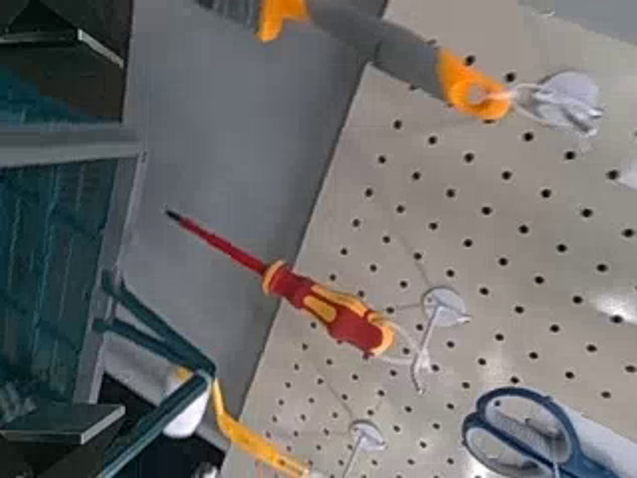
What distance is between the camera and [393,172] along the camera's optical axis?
1.088 feet

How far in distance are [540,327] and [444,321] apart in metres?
0.072

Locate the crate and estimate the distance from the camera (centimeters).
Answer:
(32,239), 39.1 centimeters

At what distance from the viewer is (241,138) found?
0.423 metres

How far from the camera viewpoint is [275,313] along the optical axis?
1.563 feet

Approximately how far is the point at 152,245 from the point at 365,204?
30.1 cm

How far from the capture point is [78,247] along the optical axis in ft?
1.204

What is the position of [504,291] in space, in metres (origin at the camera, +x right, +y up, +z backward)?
(0.142, -0.041, -0.323)

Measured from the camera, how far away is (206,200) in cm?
46.9

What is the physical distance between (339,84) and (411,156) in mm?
94

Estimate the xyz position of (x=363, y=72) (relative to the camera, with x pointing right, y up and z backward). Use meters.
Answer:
(0.033, 0.123, -0.318)

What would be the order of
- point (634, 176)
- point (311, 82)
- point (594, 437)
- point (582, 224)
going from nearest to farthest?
point (634, 176), point (594, 437), point (582, 224), point (311, 82)

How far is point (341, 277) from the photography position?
0.384 meters

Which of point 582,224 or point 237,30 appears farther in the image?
point 237,30

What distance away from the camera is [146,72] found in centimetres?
44.7

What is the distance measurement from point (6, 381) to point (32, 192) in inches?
8.77

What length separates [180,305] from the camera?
0.545 metres

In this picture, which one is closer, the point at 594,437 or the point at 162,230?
the point at 594,437
